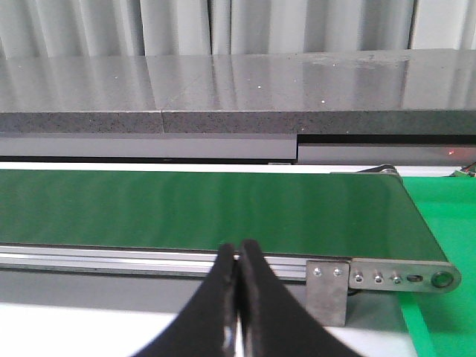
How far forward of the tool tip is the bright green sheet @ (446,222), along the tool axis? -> Along where the gripper points, the separation between its tips and the bright green sheet @ (446,222) is 28.5 centimeters.
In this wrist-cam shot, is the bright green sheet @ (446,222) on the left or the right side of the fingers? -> Horizontally, the bright green sheet @ (446,222) is offset from the gripper to the right.
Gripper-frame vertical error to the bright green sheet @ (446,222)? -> The up/down offset of the bright green sheet @ (446,222) from the tool axis, in gripper coordinates, is 14.0 centimeters down.
